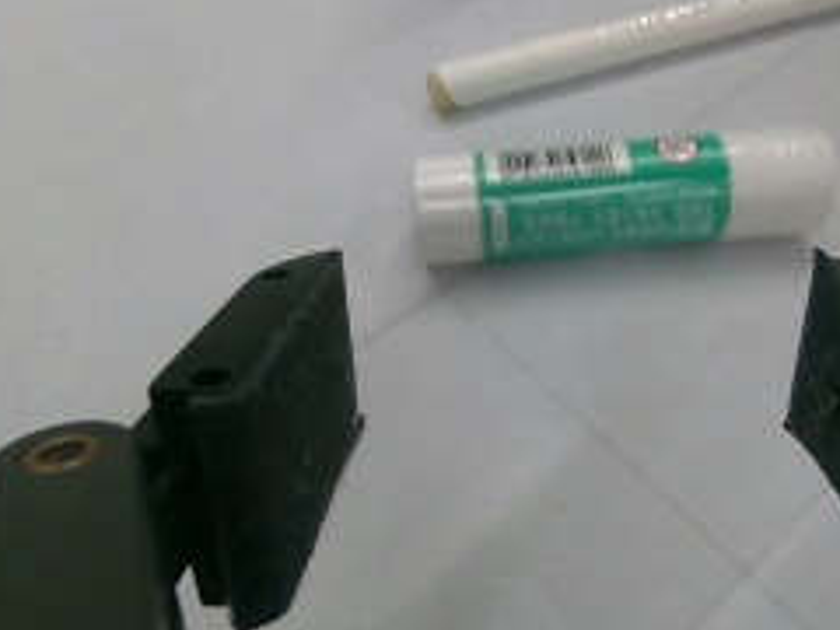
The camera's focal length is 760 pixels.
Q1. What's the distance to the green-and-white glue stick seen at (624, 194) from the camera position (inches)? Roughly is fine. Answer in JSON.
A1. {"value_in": 7}

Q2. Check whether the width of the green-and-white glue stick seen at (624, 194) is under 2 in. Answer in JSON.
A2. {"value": true}

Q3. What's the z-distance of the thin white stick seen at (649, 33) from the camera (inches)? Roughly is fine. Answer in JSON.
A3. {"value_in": 9}

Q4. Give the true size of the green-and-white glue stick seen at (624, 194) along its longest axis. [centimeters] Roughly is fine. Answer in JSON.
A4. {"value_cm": 9}

